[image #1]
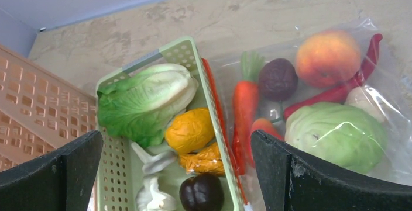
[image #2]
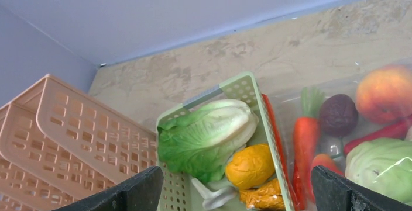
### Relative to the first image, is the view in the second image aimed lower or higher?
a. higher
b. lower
a

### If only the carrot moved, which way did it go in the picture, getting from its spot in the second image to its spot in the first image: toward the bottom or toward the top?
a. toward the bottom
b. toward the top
b

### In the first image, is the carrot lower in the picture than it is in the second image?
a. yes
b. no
b

